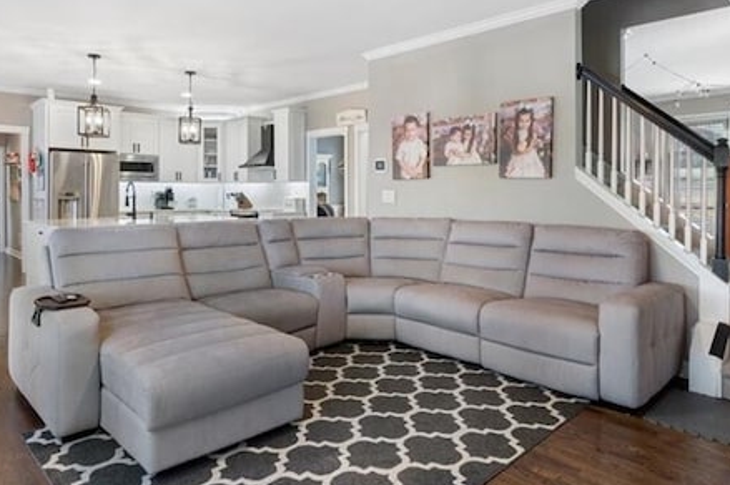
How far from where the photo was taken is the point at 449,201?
4870 mm

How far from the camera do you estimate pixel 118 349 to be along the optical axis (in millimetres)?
2385

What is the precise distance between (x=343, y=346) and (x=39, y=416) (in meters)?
2.09

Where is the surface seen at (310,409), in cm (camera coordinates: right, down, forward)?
(-32, 96, 293)

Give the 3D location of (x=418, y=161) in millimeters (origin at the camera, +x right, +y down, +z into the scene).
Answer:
(540, -832, 5076)

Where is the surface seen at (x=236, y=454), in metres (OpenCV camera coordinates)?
(-0.62, 1.01, 2.45)

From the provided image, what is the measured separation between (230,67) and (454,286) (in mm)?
3930

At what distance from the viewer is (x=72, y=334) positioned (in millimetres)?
2394

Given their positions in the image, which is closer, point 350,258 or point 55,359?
point 55,359

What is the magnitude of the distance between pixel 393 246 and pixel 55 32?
12.3 feet

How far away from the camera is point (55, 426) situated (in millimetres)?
2453

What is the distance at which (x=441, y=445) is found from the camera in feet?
8.34

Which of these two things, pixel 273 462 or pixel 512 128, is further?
pixel 512 128

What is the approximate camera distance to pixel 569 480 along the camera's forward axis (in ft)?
7.41

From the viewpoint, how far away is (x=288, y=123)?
8039 mm

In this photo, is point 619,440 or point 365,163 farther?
point 365,163

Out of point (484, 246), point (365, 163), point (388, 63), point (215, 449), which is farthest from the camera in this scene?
point (365, 163)

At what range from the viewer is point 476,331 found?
3.49 m

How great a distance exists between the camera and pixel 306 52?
538 centimetres

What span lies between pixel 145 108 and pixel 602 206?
7680mm

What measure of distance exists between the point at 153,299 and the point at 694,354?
11.5 feet

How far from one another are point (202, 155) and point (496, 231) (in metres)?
6.50

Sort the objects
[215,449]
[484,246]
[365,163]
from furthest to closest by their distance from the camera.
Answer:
[365,163], [484,246], [215,449]
